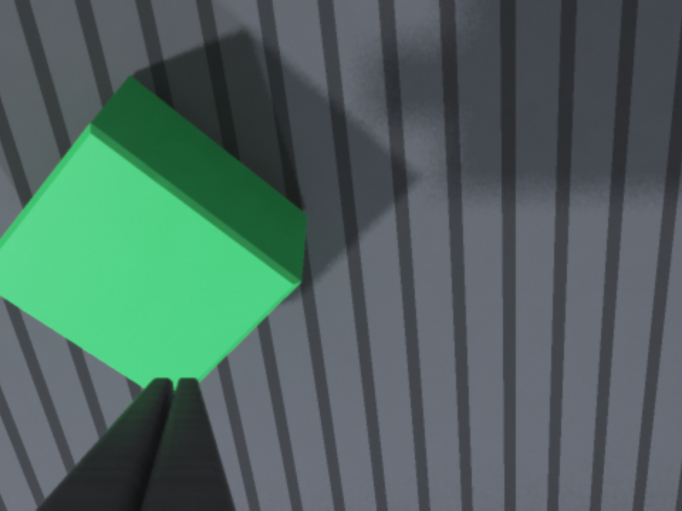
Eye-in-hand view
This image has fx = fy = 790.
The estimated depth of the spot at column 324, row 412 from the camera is 8.7 in.
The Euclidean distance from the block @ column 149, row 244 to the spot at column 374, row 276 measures 2.5 in.
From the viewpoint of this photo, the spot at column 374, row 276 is 7.9 in away.
